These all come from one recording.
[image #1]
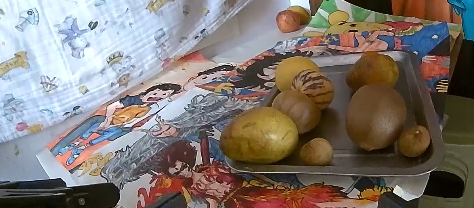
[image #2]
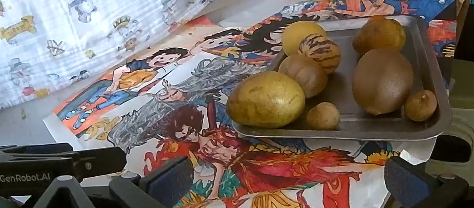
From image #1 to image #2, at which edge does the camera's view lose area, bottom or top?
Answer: top
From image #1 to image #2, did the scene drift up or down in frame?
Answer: up
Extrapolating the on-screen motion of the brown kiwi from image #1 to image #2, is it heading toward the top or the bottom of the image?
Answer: the top
